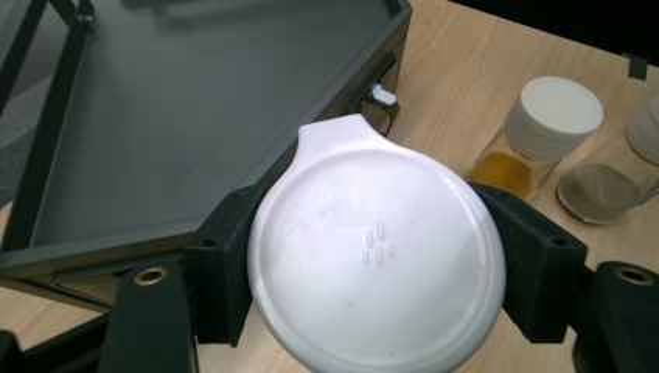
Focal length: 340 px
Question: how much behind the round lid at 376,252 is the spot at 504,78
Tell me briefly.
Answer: Depth-wise, the spot at 504,78 exceeds the round lid at 376,252 by 0.442 m.

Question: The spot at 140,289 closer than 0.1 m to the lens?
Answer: Yes

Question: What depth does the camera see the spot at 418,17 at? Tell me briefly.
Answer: The spot at 418,17 lies at roughly 0.618 m from the camera.

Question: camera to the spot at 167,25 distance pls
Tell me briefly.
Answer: In this image, the depth of the spot at 167,25 is roughly 0.387 m.

